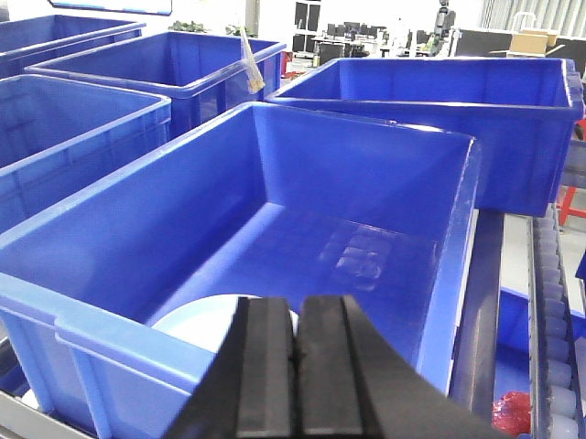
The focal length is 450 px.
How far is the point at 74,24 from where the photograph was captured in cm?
136.6

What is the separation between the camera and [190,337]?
0.484 m

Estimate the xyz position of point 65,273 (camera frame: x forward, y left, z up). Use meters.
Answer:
(0.418, 0.208, -0.063)

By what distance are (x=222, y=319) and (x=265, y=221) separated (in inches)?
9.10

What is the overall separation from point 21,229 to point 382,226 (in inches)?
18.10

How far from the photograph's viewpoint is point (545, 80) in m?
0.900

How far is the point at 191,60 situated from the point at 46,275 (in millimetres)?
884

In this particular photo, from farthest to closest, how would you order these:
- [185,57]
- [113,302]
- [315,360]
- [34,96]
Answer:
1. [185,57]
2. [34,96]
3. [113,302]
4. [315,360]

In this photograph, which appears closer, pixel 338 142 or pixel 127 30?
pixel 338 142

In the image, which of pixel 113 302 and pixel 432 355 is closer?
pixel 432 355

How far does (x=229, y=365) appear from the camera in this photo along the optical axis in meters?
0.091

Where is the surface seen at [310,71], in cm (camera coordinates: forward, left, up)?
(91.5, -3.5, 26.8)

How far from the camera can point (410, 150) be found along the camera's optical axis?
0.617 metres

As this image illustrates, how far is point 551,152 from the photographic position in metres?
0.636

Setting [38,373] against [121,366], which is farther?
[38,373]

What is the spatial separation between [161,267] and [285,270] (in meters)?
0.160

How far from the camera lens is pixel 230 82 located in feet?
2.746

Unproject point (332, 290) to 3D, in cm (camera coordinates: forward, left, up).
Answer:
(57.0, -5.0, -10.8)

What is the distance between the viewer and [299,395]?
0.275 feet

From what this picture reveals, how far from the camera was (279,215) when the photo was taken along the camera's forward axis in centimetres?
72.7

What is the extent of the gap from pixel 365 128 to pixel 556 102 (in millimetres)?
465

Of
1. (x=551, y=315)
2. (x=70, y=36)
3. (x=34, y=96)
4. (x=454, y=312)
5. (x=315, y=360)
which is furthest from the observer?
(x=70, y=36)

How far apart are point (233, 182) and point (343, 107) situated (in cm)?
20.2
